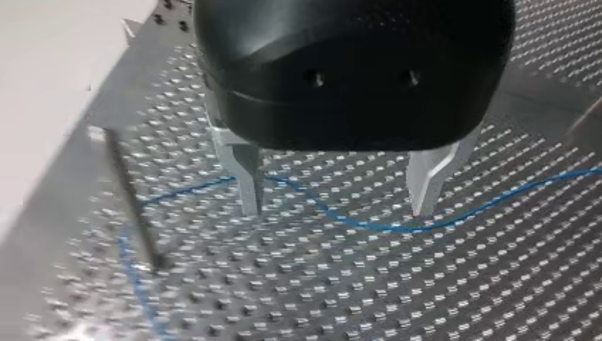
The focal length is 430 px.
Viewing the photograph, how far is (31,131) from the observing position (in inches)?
16.15

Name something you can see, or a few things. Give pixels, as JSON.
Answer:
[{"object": "cable", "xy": [399, 229]}, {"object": "thin post", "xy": [132, 192]}]

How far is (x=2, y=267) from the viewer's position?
31.7 centimetres

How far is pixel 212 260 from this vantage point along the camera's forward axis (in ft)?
1.136

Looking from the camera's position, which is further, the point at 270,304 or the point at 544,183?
the point at 544,183

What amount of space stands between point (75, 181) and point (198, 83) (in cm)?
15.6

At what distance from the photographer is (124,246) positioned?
0.340m

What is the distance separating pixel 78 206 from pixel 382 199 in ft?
0.863

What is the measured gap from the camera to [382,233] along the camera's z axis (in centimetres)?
38.7

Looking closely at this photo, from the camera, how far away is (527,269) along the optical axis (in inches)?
15.45

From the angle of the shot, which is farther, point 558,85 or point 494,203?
point 558,85

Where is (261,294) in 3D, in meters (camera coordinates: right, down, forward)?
(-0.034, 0.087, 0.338)

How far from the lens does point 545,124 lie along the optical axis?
1.661 ft

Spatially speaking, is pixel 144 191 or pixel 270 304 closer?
pixel 270 304

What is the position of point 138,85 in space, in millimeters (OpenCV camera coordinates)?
(-167, -98, 432)

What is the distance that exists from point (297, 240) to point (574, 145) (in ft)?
1.150

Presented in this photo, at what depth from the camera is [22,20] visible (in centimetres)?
49.4

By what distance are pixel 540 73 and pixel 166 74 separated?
1.516 ft
